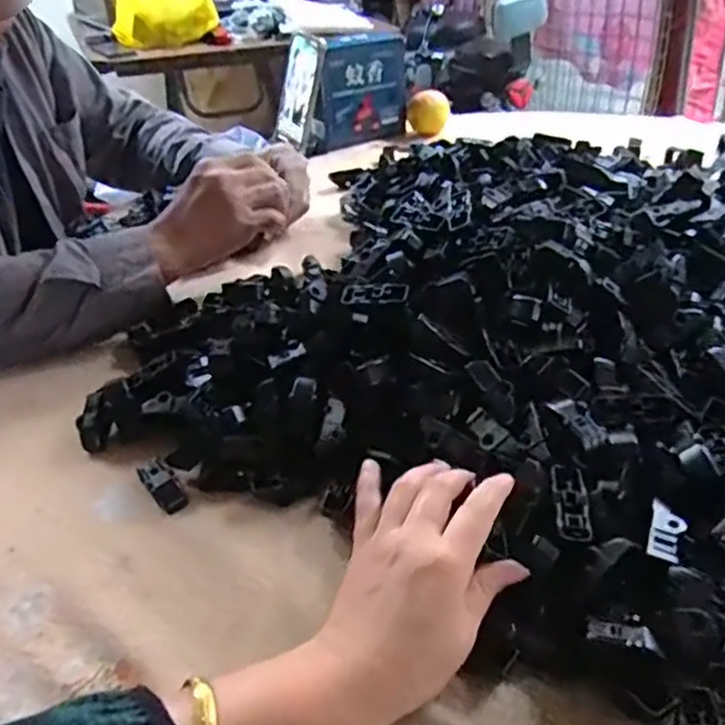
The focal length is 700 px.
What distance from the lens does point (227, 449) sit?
47.0cm

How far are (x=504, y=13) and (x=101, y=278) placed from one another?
7.007 ft

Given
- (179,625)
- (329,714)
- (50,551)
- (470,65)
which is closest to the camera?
(329,714)

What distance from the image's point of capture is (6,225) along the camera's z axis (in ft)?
2.675

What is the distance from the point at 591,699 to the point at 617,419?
6.17 inches

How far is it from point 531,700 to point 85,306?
18.52 inches

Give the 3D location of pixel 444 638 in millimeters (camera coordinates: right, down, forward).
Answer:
(38, 129, 329)

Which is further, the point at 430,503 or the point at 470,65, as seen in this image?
the point at 470,65

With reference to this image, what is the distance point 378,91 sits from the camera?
1053 mm

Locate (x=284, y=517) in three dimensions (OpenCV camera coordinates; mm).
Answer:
(-51, 100, 453)

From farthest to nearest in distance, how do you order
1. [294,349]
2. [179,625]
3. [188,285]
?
[188,285] → [294,349] → [179,625]

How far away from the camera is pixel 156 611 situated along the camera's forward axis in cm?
40.3

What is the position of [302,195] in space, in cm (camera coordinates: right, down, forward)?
(-6.7, -18.7, 78.4)

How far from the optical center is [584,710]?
34.3cm

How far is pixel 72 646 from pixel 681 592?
0.322 m

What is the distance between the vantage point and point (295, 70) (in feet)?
3.310

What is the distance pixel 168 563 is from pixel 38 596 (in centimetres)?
7.5

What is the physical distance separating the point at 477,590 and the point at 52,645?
0.235 m

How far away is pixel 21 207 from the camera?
32.90 inches

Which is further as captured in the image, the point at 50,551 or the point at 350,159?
the point at 350,159

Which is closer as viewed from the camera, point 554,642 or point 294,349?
point 554,642

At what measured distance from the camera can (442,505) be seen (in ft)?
1.197

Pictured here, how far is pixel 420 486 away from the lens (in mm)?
374
